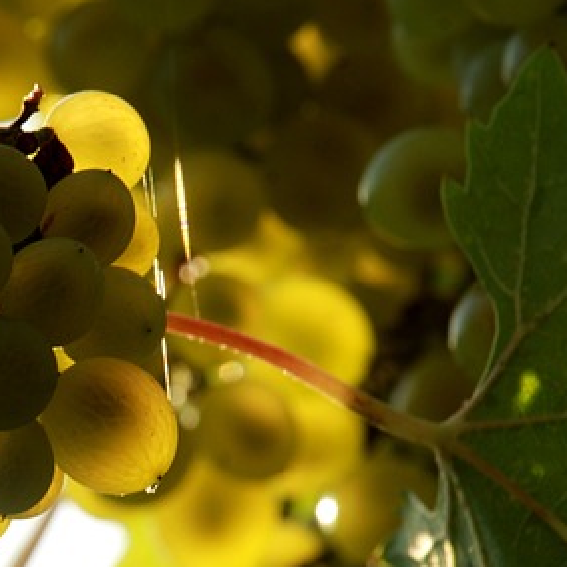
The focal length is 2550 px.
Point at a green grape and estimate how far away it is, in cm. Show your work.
Location: (112, 426)
Edge pixels: (70, 367), (152, 486)
Apparent size = sqrt((152 - 70)^2 + (486 - 367)^2) = 145 px
Actual size ≈ 1.8 cm
Distance = focal length * actual size / apparent size = 2550 * 1.8 / 145 = 31.7 cm
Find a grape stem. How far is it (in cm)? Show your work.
Location: (313, 380)
Edge pixels: (168, 315), (444, 440)
Apparent size = sqrt((444 - 168)^2 + (440 - 315)^2) = 303 px
Actual size ≈ 4.7 cm
Distance = focal length * actual size / apparent size = 2550 * 4.7 / 303 = 39.6 cm
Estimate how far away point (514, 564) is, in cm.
38.4
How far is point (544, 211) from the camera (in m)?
0.39
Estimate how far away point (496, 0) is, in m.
0.42
